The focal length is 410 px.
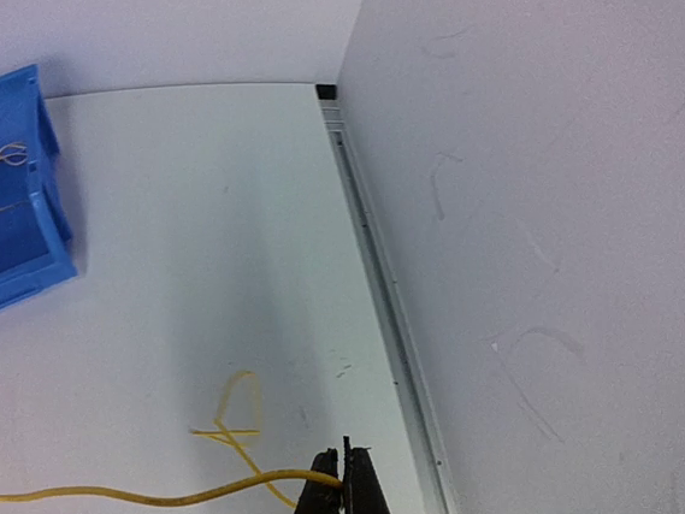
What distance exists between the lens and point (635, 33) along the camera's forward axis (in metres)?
0.160

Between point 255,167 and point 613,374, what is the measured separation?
1.369ft

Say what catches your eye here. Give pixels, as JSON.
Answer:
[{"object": "yellow cable", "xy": [267, 478]}]

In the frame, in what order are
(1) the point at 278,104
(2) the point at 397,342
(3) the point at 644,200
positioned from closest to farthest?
(3) the point at 644,200, (2) the point at 397,342, (1) the point at 278,104

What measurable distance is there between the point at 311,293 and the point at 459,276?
0.148m

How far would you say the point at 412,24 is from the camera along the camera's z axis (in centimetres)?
37.3

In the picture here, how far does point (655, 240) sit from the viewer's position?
172 millimetres

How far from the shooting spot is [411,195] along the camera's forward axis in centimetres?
41.7

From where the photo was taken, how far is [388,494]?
330 mm

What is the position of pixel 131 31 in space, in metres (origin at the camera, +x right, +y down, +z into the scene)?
(-0.269, -0.288, 0.429)

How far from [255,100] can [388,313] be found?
0.338 metres

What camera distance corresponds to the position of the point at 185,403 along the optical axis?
0.330m

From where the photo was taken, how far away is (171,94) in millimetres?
507

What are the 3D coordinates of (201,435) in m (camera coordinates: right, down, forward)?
(-0.121, 0.153, 0.320)

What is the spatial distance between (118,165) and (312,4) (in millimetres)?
316

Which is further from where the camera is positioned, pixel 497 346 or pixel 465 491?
pixel 465 491

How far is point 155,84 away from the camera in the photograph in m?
0.512

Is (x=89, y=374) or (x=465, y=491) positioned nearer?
(x=89, y=374)
